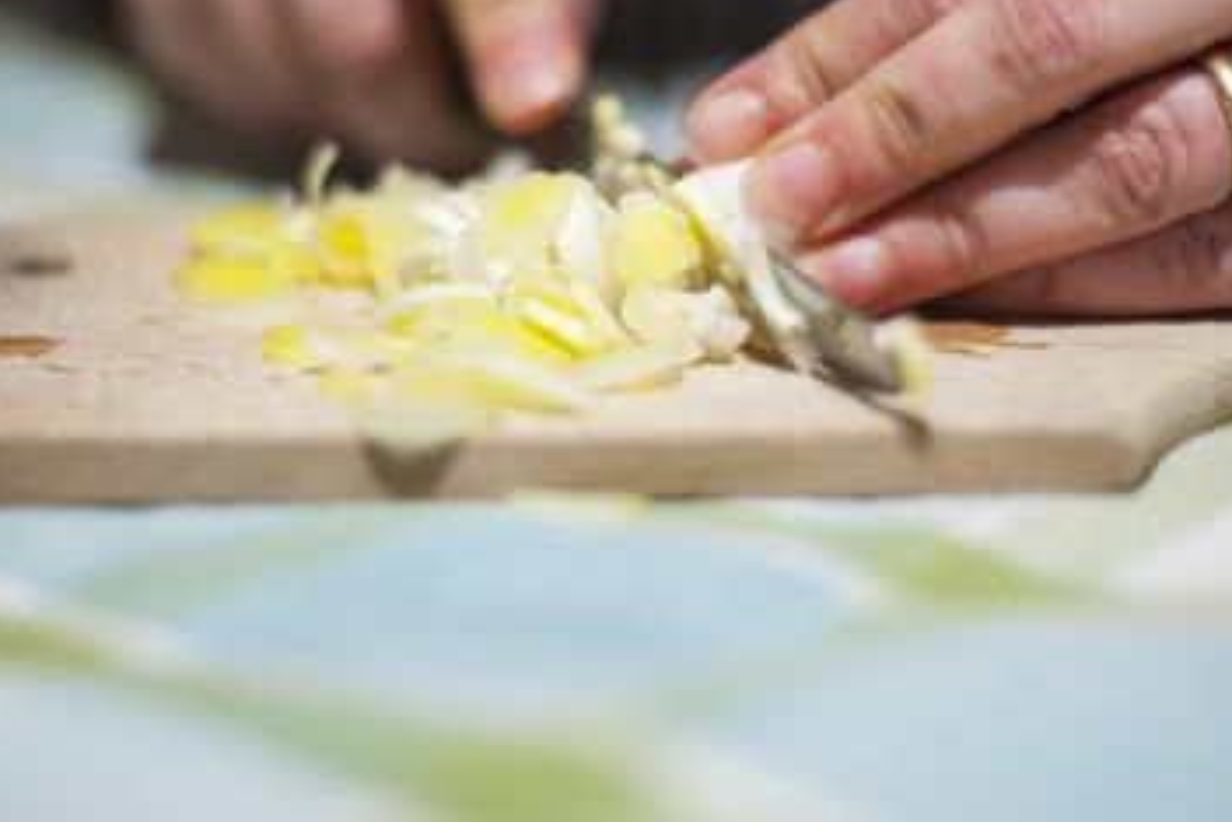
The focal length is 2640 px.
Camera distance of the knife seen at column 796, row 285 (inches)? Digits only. 14.6
